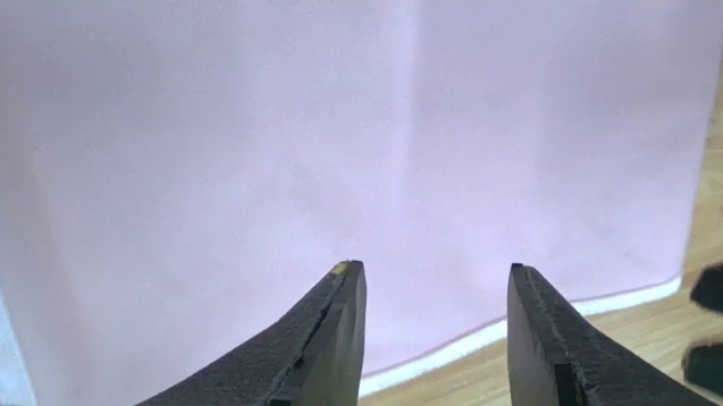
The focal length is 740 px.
### Depth check: which is nearer the camera, the spot at (612, 168) or the spot at (39, 40)?
spot at (39, 40)

### which of the spot at (25, 320) and the spot at (656, 165) does the camera see from farther away
spot at (656, 165)

### Tell me the distance from the viewpoint to the spot at (179, 36). Use cm.
18.6

